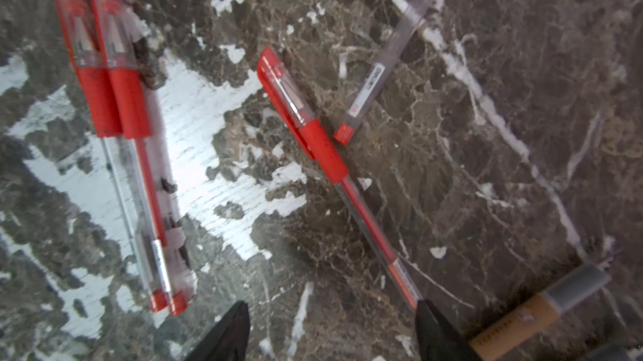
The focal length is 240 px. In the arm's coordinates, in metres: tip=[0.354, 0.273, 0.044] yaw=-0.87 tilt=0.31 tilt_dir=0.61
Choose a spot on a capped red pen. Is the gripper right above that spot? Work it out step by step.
Capped red pen: pixel (315, 140)
Going straight down, the gripper lands at: (338, 247)
Gap right in the picture ~ -0.012 m
Gap up in the picture ~ 0.053 m
Picture right, in the arm's axes = (cos(yaw), sin(yaw)) = (cos(-0.87), sin(-0.87)) = (0.645, -0.764)
Picture up, in the arm's axes = (-sin(yaw), cos(yaw)) = (0.764, 0.645)
Move = gap right * picture right + gap up * picture up = -0.012 * (0.645, -0.764) + 0.053 * (0.764, 0.645) = (0.033, 0.043) m
Goal = tip + move = (0.354, 0.273) + (0.033, 0.043) = (0.387, 0.316) m
Distance to move = sqrt(0.033**2 + 0.043**2) = 0.054 m
Lined up (within 0.02 m)? 0.054 >= 0.02, so no
